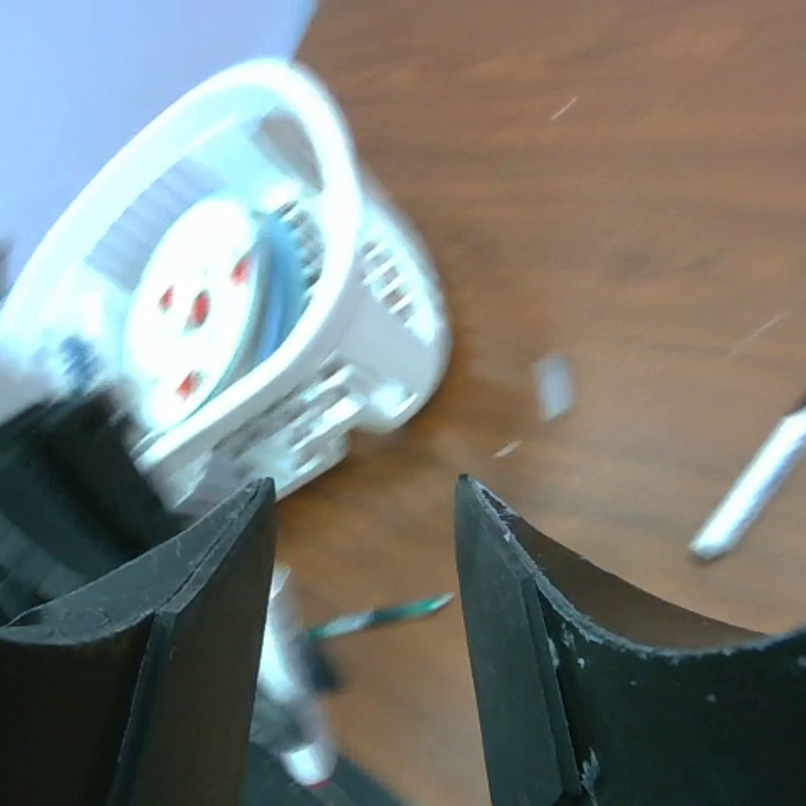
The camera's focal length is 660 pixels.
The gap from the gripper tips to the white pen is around 30.0 centimeters.
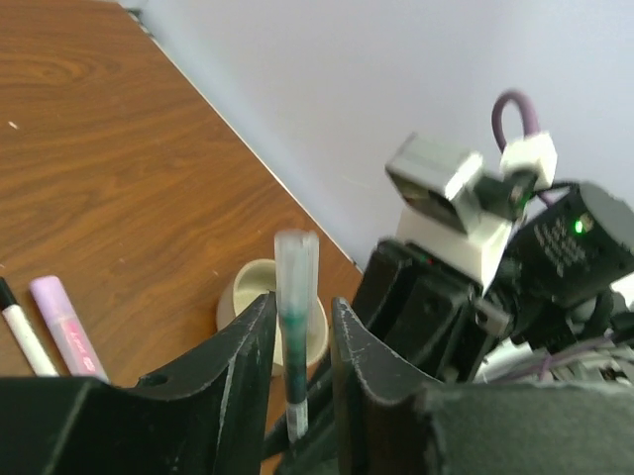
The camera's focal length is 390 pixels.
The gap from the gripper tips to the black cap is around 32.0 centimeters.
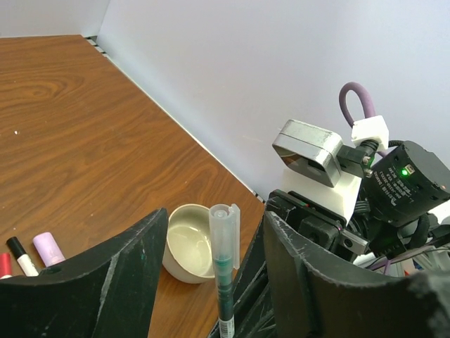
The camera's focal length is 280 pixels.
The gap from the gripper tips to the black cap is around 36.6 centimeters.
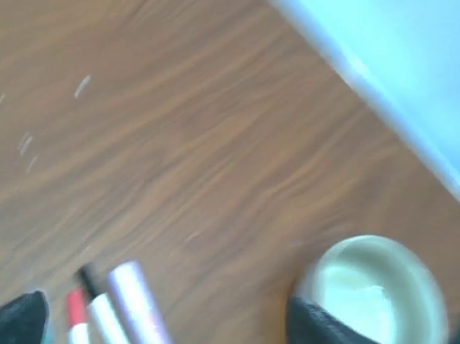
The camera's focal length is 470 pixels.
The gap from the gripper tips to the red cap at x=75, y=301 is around 26.1 centimeters.
